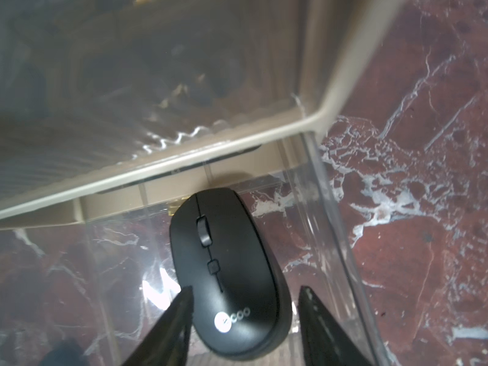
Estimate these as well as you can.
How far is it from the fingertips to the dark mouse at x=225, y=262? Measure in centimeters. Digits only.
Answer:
2.3
